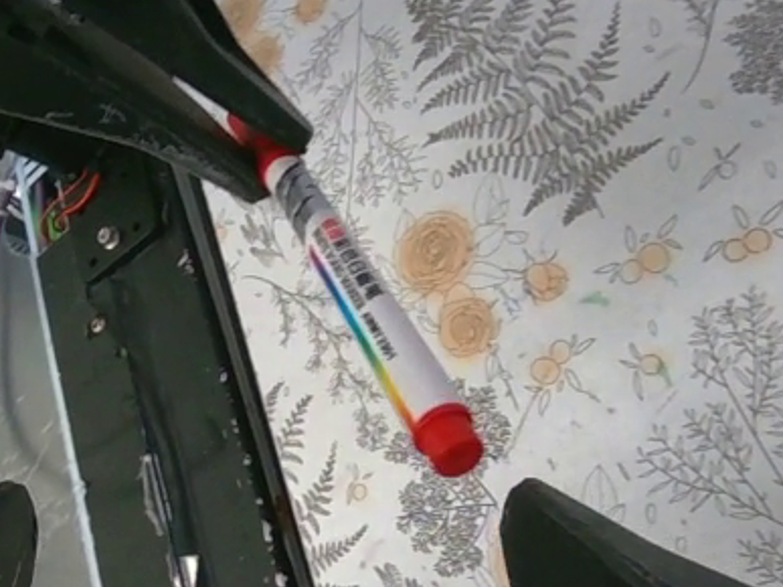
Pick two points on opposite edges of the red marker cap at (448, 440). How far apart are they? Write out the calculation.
Physical span ≈ 1.1 cm
Opposite edges: (433, 409), (464, 472)
Span in pixels = sqrt((464 - 433)^2 + (472 - 409)^2) = 70 px
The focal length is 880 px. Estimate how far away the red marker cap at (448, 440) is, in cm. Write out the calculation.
Distance = focal length * physical span / span in pixels = 880 * 1.1 / 70 = 13.8 cm
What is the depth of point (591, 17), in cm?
37.9
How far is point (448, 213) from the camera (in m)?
0.407
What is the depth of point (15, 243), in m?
0.612
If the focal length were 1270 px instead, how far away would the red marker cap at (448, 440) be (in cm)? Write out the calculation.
Distance = focal length * physical span / span in pixels = 1270 * 1.1 / 70 = 20.0 cm
